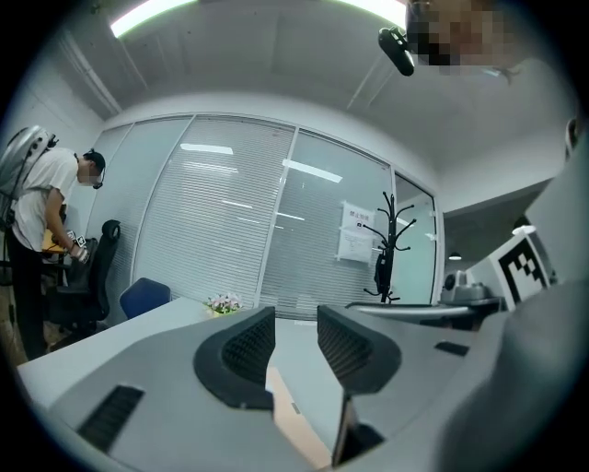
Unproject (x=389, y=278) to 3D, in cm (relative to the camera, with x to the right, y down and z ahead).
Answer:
(60.8, 28.0, 77.8)

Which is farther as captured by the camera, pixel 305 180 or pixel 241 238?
pixel 305 180

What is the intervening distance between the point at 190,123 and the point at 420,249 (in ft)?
9.32

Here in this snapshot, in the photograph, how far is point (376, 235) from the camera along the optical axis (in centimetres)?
109.7

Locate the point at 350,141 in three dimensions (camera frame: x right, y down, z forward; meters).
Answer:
(0.559, -0.975, 1.215)

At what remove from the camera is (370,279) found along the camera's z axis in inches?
41.35

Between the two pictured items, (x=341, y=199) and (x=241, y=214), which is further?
(x=341, y=199)

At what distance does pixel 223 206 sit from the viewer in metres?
0.93

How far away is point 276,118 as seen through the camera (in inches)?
43.42

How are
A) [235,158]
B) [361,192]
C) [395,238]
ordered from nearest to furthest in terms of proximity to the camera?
[395,238] → [235,158] → [361,192]

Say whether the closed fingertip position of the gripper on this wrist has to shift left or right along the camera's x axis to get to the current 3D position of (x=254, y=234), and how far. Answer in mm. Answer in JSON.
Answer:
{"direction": "left", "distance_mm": 298}

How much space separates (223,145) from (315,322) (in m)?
1.60

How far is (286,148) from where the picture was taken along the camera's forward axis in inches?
42.76

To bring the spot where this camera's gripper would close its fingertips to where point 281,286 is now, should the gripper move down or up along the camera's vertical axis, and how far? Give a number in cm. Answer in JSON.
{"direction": "down", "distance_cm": 30.0}

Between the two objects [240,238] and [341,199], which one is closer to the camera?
[240,238]

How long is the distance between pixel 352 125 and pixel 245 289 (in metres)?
1.93

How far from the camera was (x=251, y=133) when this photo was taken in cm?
105.5

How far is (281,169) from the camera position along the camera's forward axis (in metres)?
1.05

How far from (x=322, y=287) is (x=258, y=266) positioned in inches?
19.28

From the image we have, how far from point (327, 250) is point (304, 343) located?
638mm

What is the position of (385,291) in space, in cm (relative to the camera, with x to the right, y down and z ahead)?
(57.4, 36.1, 76.7)

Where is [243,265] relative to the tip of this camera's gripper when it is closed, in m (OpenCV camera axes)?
(-0.367, 0.147, 0.791)

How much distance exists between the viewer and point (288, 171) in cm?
105.5

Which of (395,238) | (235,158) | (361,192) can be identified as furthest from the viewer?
(361,192)

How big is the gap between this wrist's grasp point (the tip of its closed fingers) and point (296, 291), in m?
0.91

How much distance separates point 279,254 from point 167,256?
0.84 metres

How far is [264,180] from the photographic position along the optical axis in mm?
1009
